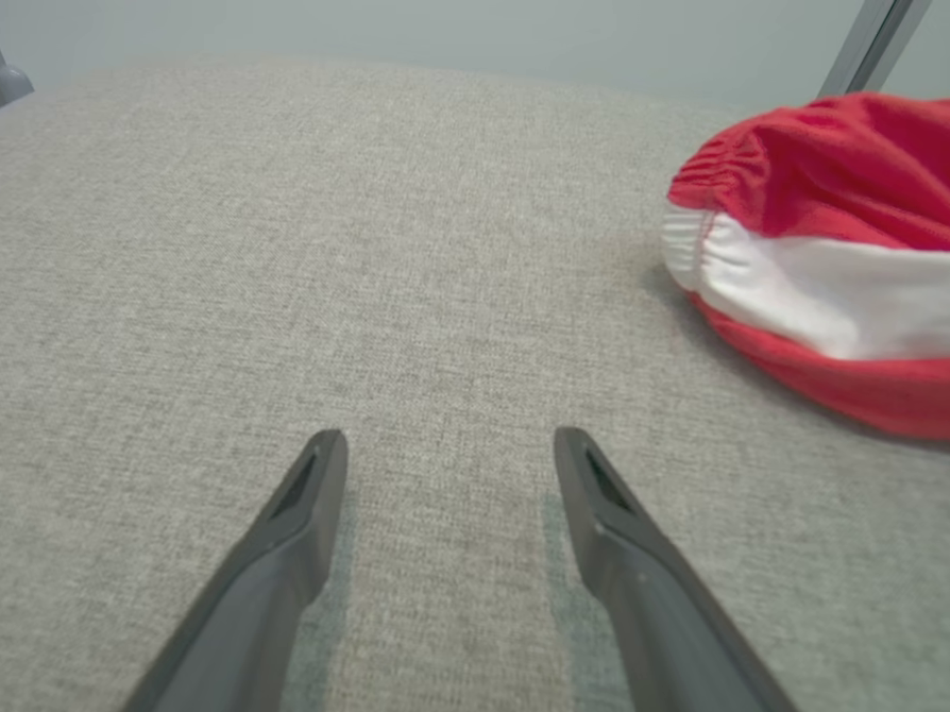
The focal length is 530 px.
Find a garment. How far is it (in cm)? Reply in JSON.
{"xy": [911, 287], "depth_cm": 11.1}
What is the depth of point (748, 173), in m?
0.127
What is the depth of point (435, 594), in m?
0.103
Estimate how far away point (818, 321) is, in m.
0.124
